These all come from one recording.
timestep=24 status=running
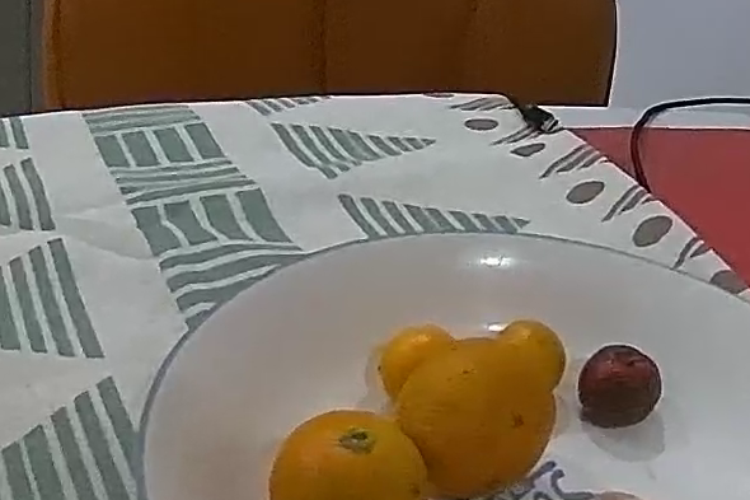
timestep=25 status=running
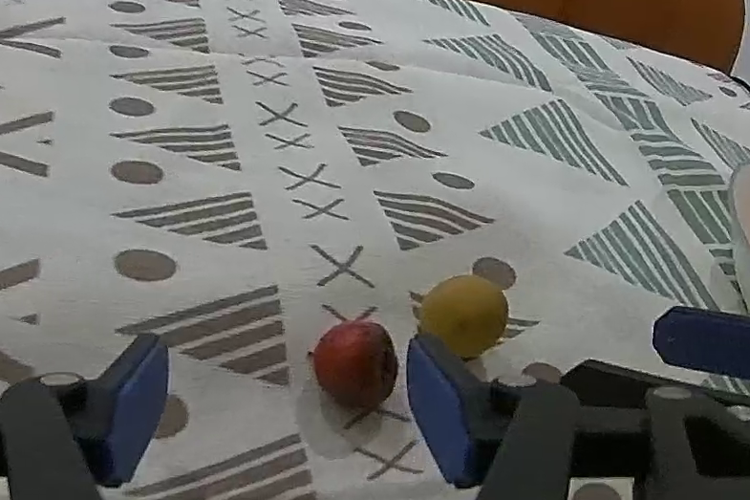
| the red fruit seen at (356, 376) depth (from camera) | 0.186 metres |
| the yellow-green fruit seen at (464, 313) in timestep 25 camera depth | 0.208 metres |
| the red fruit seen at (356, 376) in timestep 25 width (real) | 0.025 metres |
